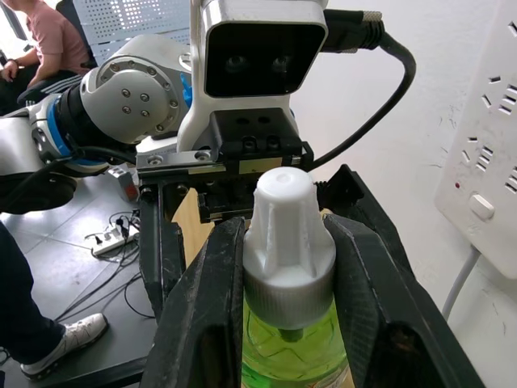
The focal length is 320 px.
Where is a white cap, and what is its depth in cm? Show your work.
Location: (289, 246)
Opposite edges: (289, 167), (289, 329)
Size in the image = 329 - 167 = 162 px
Real size: about 4.3 cm
Distance from the camera = focal length * real size / size in the image = 320 * 4.3 / 162 = 8.5 cm
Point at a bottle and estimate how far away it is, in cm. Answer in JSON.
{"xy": [293, 349], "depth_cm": 9.7}
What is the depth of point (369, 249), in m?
0.07
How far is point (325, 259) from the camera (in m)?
0.08
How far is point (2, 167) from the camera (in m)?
0.24
